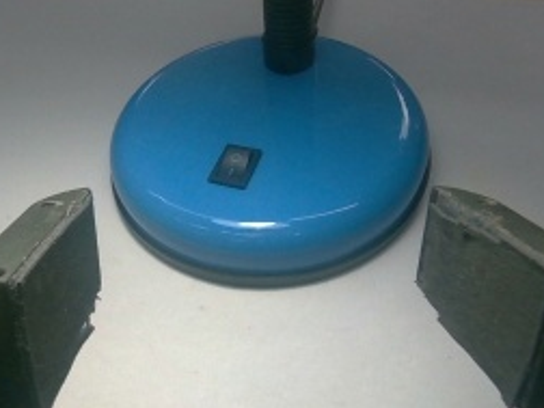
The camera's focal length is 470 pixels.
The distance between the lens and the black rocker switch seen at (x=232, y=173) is 0.18 m.
